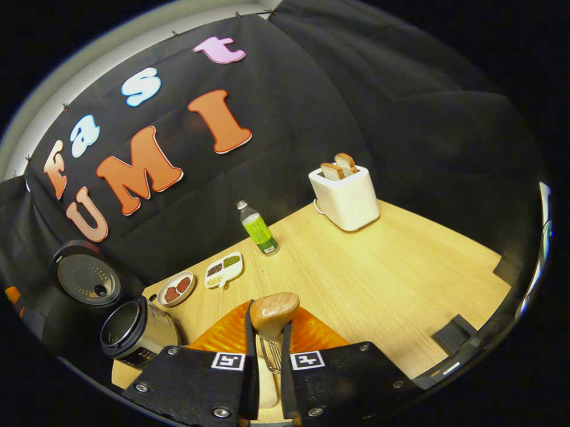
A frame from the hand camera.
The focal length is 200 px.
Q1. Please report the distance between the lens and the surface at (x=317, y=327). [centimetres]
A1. Looks like 9.7 centimetres.

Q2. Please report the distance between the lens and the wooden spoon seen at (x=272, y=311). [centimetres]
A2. Looks like 9.9 centimetres.

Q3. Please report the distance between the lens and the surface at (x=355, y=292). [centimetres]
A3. Looks like 32.3 centimetres.

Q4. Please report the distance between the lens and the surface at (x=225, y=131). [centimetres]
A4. Looks like 65.6 centimetres.

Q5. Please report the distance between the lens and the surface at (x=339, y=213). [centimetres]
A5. Looks like 47.8 centimetres.

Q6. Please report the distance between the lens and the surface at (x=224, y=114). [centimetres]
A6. Looks like 62.8 centimetres.

